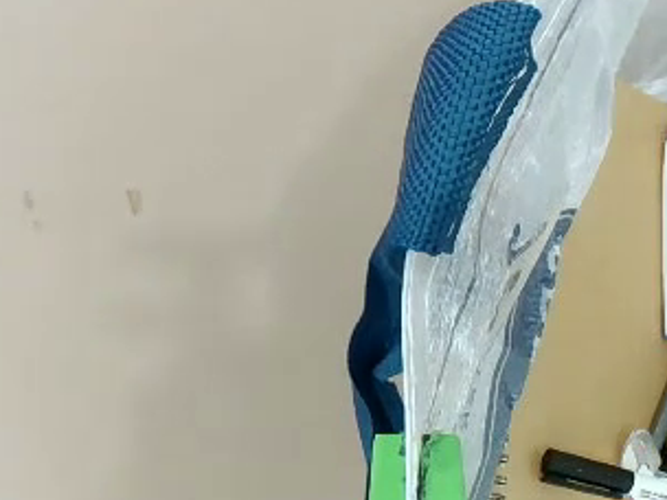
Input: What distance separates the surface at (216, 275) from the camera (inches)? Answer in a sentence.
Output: The camera sees the surface at (216, 275) at a depth of 15.6 inches.
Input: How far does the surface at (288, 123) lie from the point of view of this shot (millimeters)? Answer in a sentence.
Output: The distance from the camera to the surface at (288, 123) is 396 millimeters.
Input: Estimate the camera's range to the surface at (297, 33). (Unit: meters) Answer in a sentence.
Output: The distance between the lens and the surface at (297, 33) is 0.397 meters.
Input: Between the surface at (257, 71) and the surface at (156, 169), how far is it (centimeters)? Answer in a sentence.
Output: Going straight from the surface at (156, 169) to the surface at (257, 71) covers 7.1 centimeters.
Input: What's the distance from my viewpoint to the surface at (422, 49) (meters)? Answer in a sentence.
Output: The depth of the surface at (422, 49) is 0.393 meters.
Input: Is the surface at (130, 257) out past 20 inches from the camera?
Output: no
